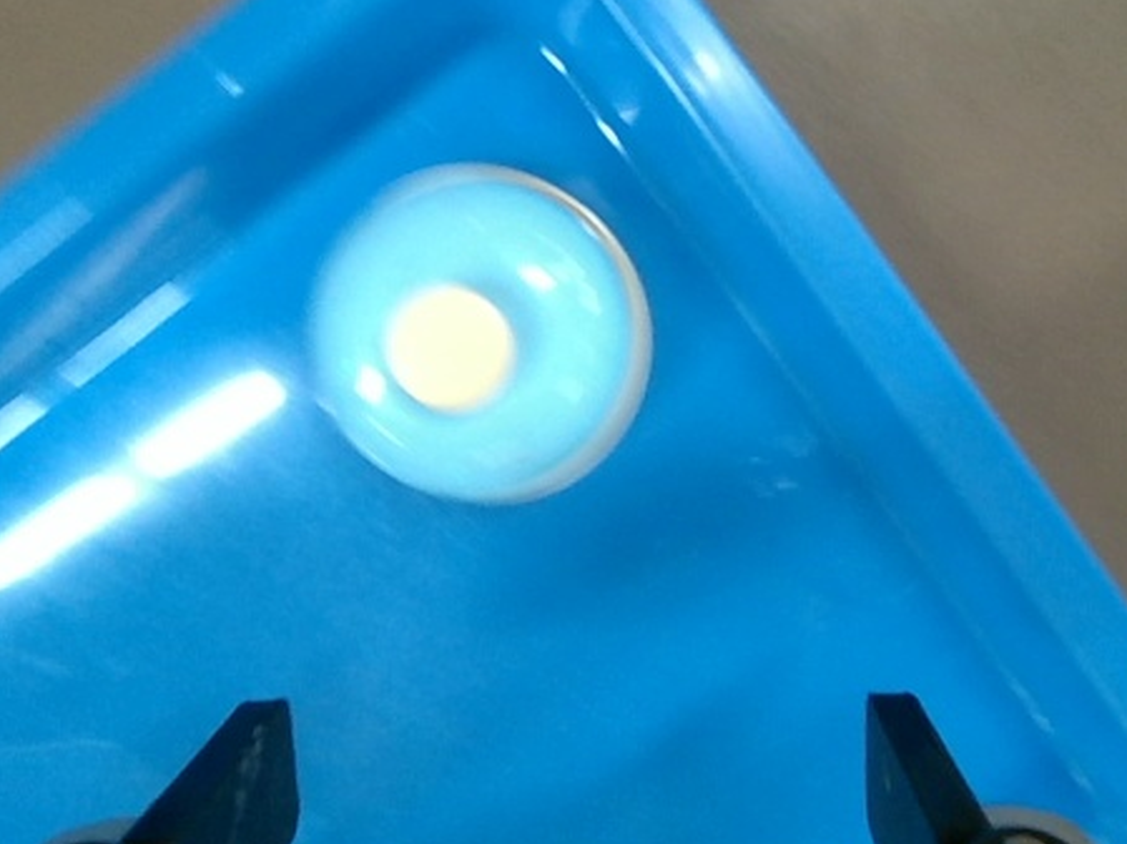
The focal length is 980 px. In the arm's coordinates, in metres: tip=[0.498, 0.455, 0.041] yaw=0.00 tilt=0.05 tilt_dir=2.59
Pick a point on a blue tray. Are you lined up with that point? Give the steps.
Blue tray: at (578, 702)
Spot straight below the gripper: (598, 626)
Error right in the image ≈ -0.004 m
Error up in the image ≈ -0.017 m
Image right, in the arm's axes = (cos(yaw), sin(yaw)) = (cos(0.00), sin(0.00)) = (1.000, 0.000)
Image up, in the arm's axes = (-sin(yaw), cos(yaw)) = (0.000, 1.000)
Move = error right × image right + error up × image up = -0.004 × (1.000, 0.000) + (-0.017) × (0.000, 1.000) = (-0.004, -0.017) m
New position = tip + move = (0.498, 0.455) + (-0.004, -0.017) = (0.494, 0.438) m
Length of the move = √((-0.004)² + (-0.017)²) = 0.017 m
Lined up (within 0.02 m)? 0.017 < 0.02, so yes
